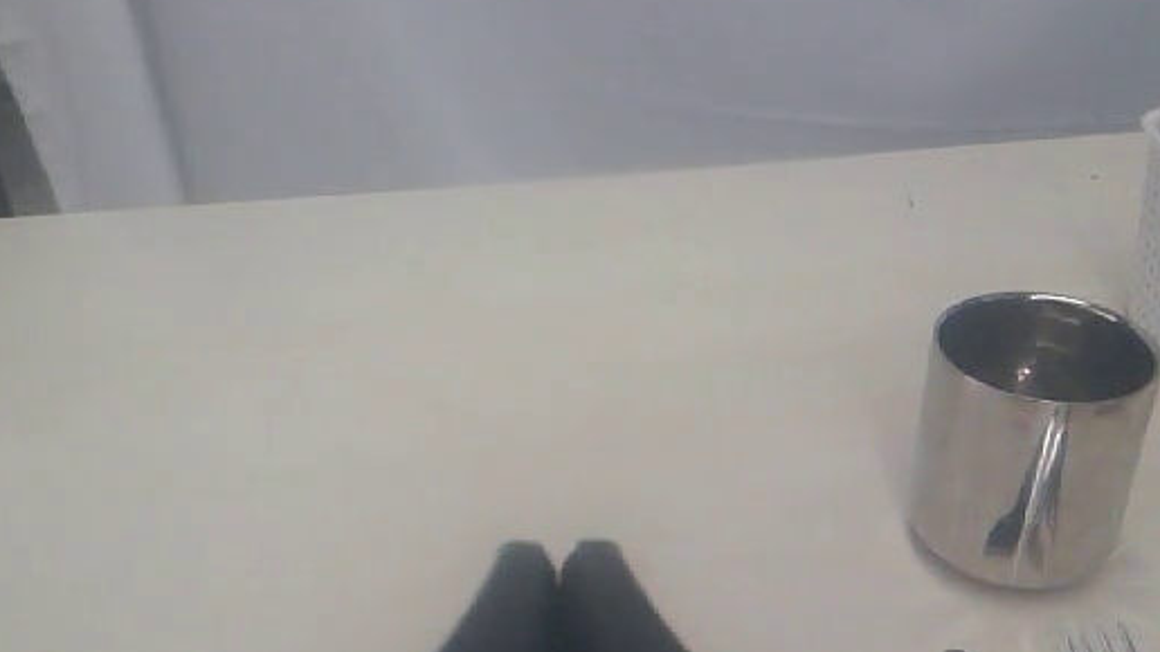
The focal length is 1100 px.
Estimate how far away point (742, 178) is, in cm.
68.3
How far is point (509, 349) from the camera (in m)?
0.53
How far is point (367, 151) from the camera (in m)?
0.80
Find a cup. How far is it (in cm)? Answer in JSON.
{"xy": [1015, 358], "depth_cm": 39.6}
